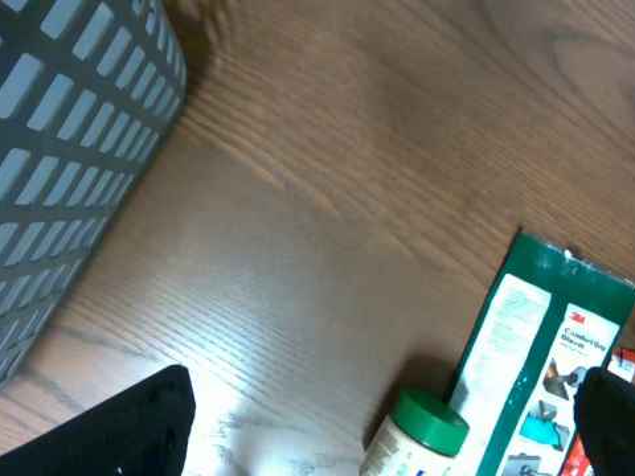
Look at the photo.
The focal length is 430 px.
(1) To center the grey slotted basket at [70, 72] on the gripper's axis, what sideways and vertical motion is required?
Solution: 0.136 metres to the left, then 0.056 metres up
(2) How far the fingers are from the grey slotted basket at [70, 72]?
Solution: 0.196 metres
